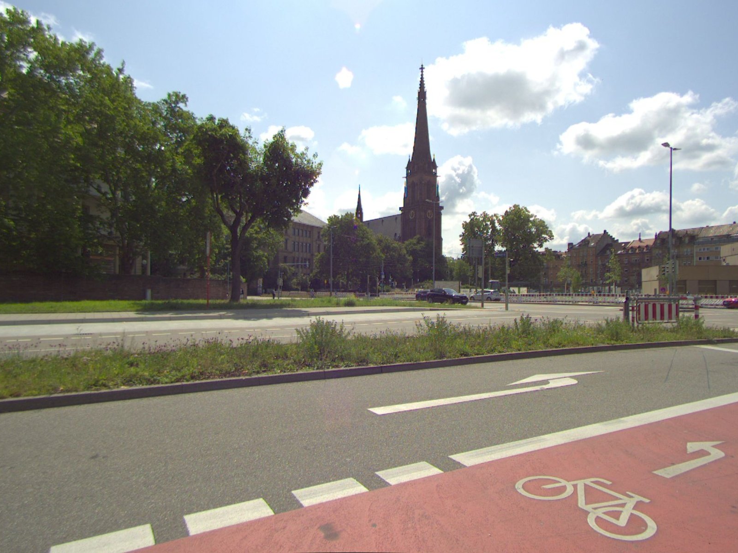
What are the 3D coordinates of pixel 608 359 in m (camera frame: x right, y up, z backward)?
(4.47, -1.50, -8.65)

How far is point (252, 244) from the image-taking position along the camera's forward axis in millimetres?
71195

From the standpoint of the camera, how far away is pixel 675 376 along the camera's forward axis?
24.4 ft

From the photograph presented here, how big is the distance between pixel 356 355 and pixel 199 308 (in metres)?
14.1

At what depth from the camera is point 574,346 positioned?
32.3 ft

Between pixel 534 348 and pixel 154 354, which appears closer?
pixel 154 354

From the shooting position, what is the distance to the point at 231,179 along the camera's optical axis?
89.1 feet

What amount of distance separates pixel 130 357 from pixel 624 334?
11021mm

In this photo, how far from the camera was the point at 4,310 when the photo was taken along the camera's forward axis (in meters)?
17.0

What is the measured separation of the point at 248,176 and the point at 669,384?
23.6 meters

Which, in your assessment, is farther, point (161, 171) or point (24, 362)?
point (161, 171)

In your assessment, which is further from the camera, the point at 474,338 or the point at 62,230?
the point at 62,230

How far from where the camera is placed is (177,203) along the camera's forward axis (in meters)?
38.7

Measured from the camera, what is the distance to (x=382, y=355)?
303 inches

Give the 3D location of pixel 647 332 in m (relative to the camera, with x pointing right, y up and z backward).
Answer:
(7.36, -1.42, -12.26)

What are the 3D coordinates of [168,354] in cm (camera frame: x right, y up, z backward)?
(-299, -111, -666)

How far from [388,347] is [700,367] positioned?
558 cm

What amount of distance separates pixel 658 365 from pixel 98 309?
19.0m

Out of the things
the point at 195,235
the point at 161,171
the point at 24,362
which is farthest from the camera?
the point at 195,235

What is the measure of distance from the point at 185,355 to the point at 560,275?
57188 millimetres

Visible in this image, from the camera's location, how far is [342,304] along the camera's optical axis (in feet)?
76.0

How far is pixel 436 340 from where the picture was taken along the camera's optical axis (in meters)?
8.58

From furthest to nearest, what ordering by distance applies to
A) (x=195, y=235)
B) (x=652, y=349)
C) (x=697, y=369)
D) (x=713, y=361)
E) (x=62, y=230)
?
(x=195, y=235) > (x=62, y=230) > (x=652, y=349) > (x=713, y=361) > (x=697, y=369)
